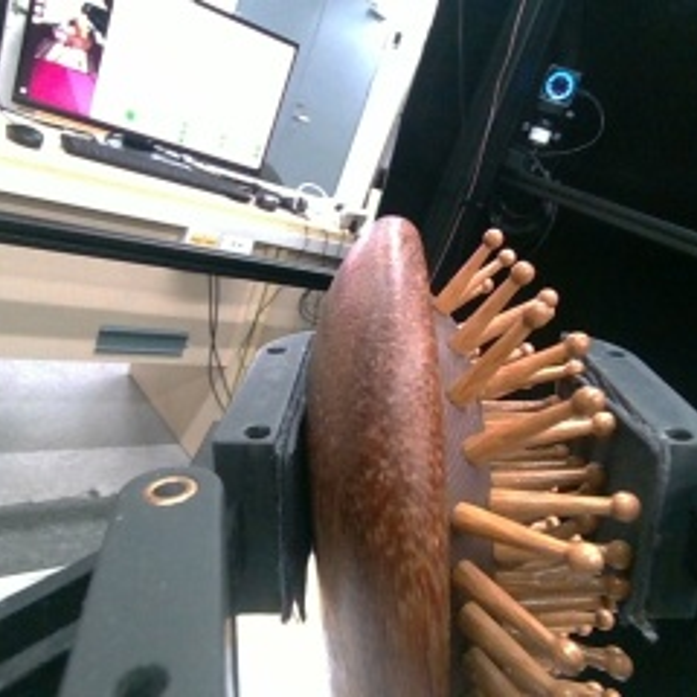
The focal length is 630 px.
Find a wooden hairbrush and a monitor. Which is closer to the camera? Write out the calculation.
Wooden hairbrush: at (471, 582), depth ≈ 8.1 cm
Monitor: at (164, 71), depth ≈ 149.6 cm
Compare the depths: 8.1 < 149.6
Closer: wooden hairbrush
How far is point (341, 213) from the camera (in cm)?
174.2
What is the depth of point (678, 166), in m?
1.204
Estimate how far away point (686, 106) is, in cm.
119.9
